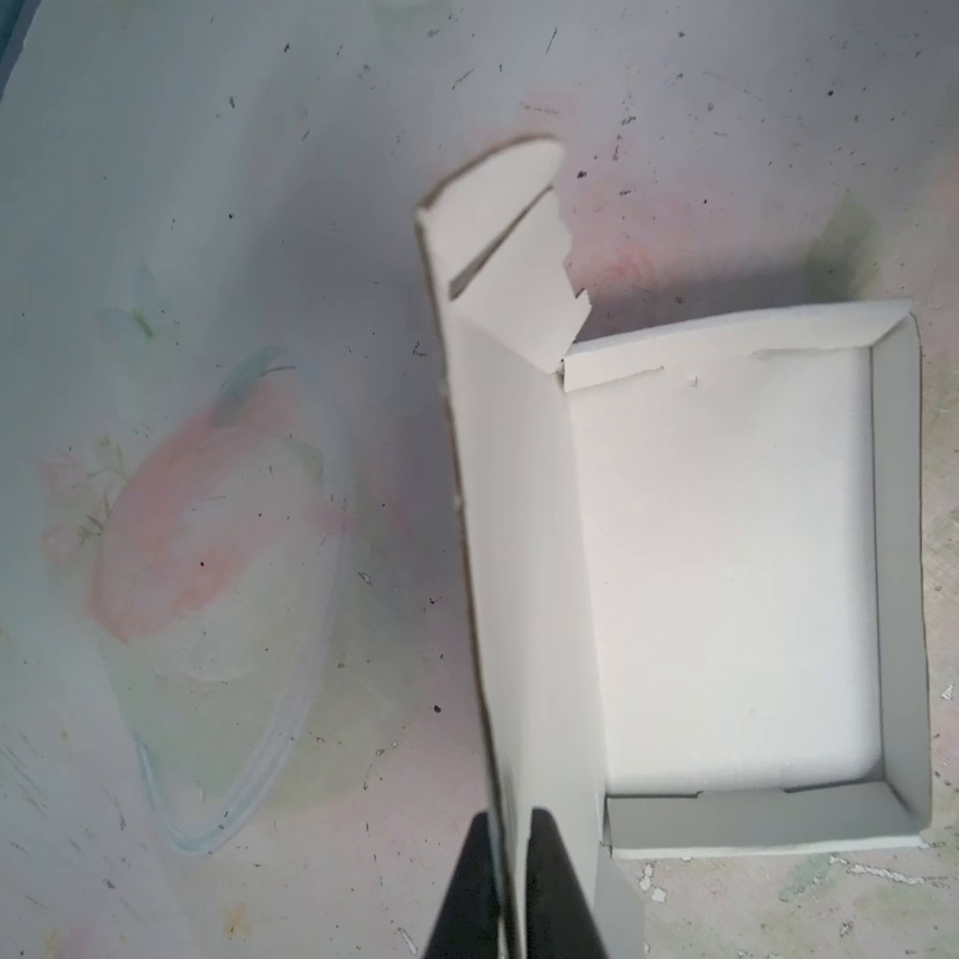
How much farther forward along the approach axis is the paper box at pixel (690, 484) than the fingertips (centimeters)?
16.1
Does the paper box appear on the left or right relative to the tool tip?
right
